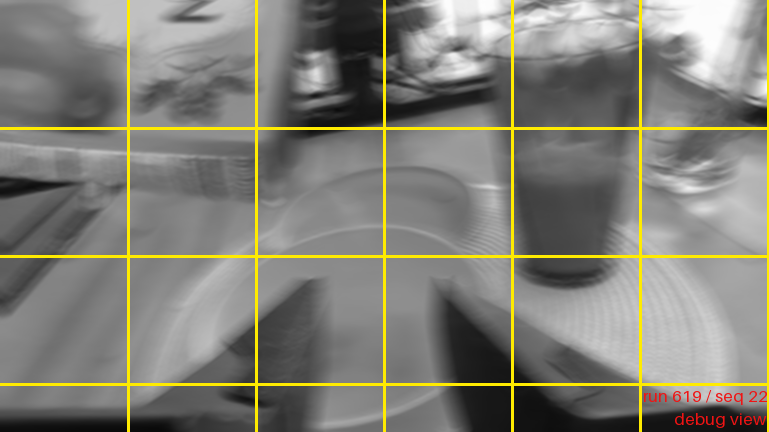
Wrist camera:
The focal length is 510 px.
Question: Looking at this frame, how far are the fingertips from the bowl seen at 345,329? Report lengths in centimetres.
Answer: roughly 19.3 centimetres

